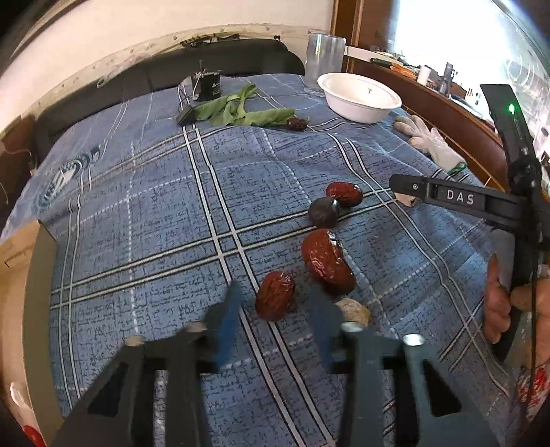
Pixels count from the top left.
Q1. For this image, determine the depth of the wrinkled red date located at (321,249). Answer in cm. Roughly is fine.
A1. 12

Q2. The wrinkled red date located at (321,249) length? Answer in cm. Roughly is fine.
A2. 4

Q3. What gripper opening do I need for the wrinkled red date located at (321,249)? Answer in cm. Roughly is fine.
A3. 2

Q4. How far is the red fruit located at (348,194) from me, looking through this camera? Answer in cm. Roughly is fine.
A4. 17

